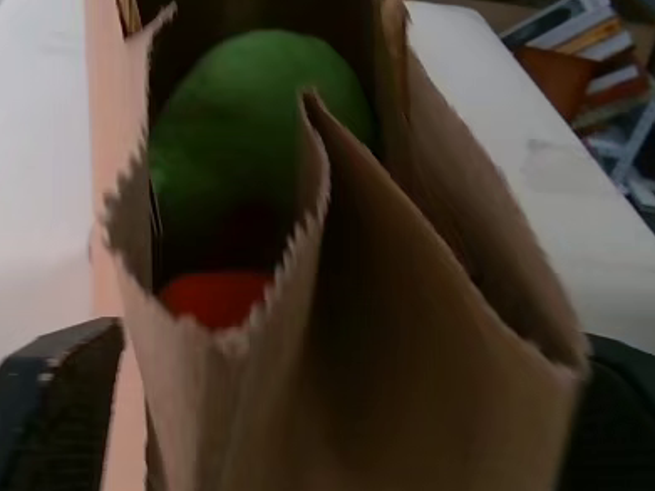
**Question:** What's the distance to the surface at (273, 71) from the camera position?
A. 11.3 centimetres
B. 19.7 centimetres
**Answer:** A. 11.3 centimetres

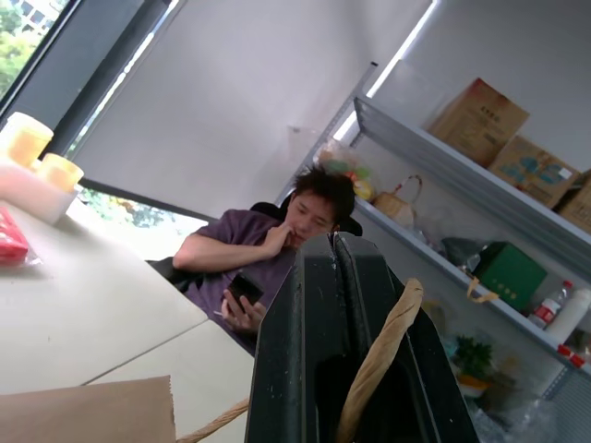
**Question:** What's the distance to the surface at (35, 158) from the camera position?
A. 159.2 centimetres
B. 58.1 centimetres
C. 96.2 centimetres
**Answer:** B. 58.1 centimetres

